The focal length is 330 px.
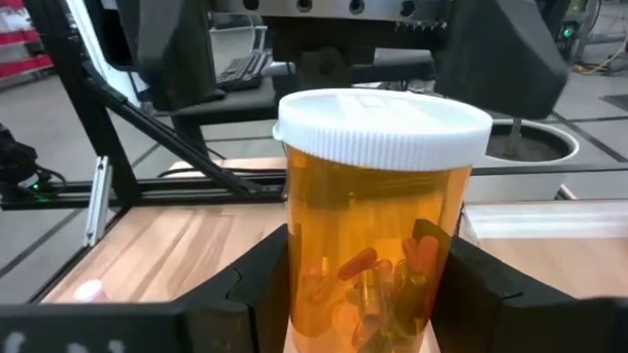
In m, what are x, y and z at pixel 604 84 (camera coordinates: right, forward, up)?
(2.839, 3.162, 0.895)

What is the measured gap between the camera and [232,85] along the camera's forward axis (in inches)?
40.17

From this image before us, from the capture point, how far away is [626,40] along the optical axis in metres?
3.436

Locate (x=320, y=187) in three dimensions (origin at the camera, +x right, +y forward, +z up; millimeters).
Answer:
(1, 73, -2)

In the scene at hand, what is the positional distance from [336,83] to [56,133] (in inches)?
146.48

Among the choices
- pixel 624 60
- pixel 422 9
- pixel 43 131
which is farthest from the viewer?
pixel 624 60

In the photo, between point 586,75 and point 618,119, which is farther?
point 586,75

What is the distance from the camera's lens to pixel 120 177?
0.600 metres

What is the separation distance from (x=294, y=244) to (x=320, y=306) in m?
0.017

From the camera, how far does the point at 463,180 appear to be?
0.073 metres

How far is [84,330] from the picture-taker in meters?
0.034

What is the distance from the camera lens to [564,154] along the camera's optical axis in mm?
383

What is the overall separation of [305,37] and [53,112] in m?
4.510

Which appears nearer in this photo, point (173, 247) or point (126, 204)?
point (173, 247)

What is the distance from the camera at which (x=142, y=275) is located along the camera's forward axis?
47.1 cm

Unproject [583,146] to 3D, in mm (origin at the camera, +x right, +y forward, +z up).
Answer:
(1849, 2225, 205)

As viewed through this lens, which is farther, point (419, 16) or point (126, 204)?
point (126, 204)

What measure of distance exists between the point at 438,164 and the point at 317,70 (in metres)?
0.110

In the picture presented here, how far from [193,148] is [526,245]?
0.505 meters

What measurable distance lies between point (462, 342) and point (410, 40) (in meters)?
0.124

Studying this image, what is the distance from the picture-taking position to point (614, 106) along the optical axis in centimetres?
272.2

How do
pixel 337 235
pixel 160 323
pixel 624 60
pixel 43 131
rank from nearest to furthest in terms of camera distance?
pixel 160 323 → pixel 337 235 → pixel 43 131 → pixel 624 60

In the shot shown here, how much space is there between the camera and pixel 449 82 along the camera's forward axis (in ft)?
0.448
